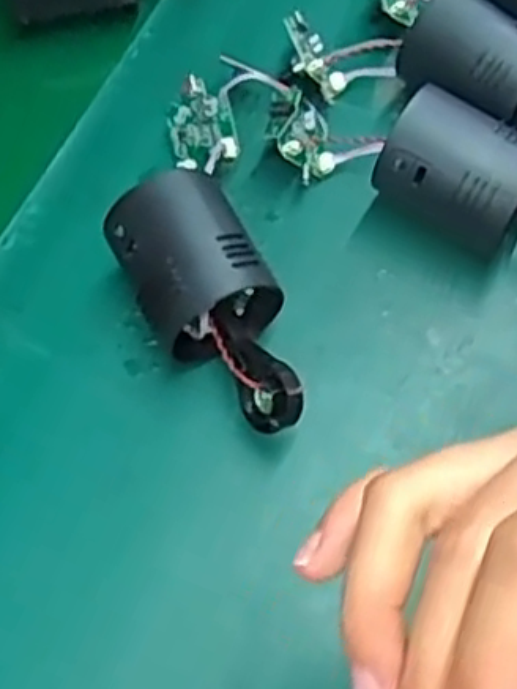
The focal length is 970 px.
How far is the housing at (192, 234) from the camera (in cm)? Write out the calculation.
Endpoints: (189, 78), (289, 430)
True size: about 16.0 cm
Apparent size = sqrt((289 - 189)^2 + (430 - 78)^2) = 366 px
Distance = focal length * true size / apparent size = 970 * 16.0 / 366 = 42.4 cm
